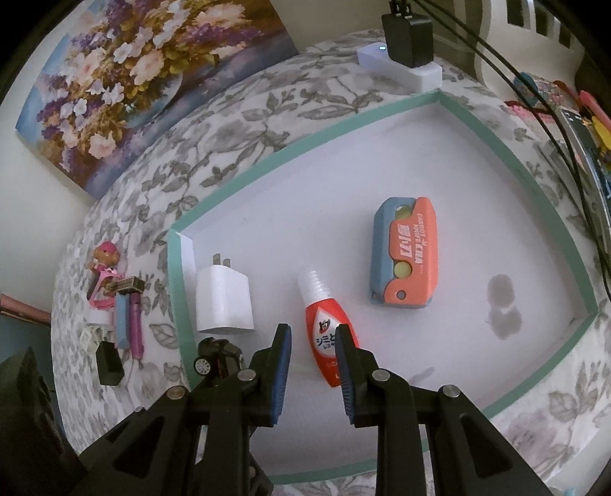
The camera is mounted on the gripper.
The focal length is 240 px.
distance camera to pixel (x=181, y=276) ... 19.9 cm.
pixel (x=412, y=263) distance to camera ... 12.9 cm.
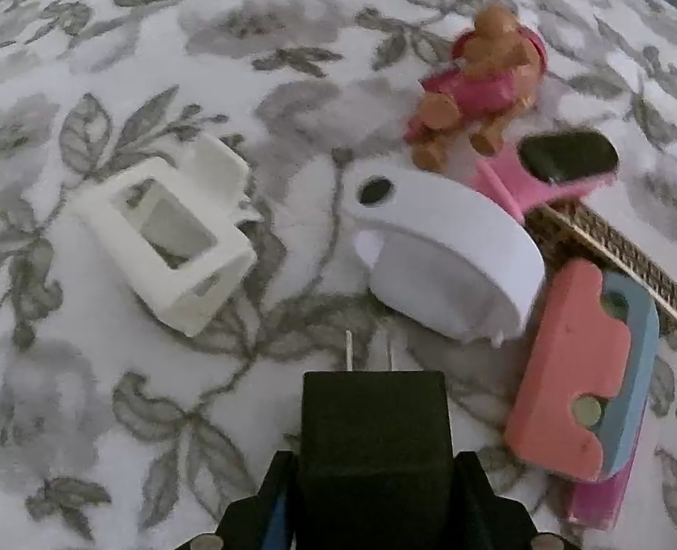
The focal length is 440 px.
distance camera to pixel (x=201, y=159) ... 12.9 cm.
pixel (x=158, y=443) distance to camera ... 12.5 cm.
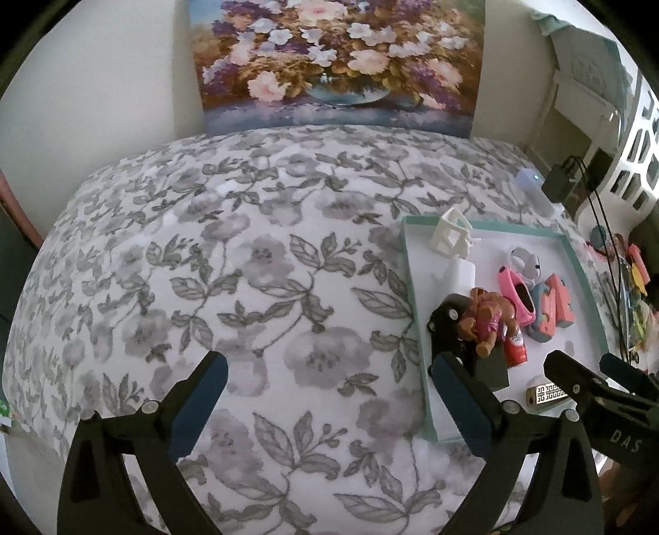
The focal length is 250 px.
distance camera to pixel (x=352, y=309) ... 25.0 cm.
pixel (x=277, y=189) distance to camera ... 34.6 cm.
